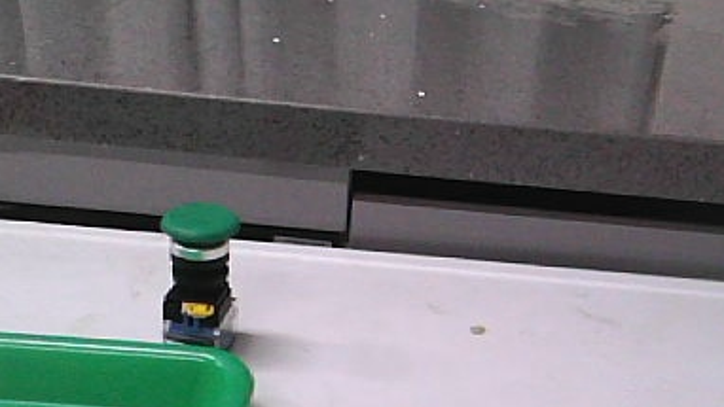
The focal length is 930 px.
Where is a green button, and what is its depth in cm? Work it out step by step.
Location: (199, 222)
Edge pixels: (162, 224), (239, 224)
Apparent size = 239 − 162 = 77 px
Real size ≈ 3.8 cm
Depth = focal length × real size ÷ apparent size = 930 × 3.8 ÷ 77 = 45.9 cm
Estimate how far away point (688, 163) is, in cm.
58.5
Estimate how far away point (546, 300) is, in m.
0.584
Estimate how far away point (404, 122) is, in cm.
58.3
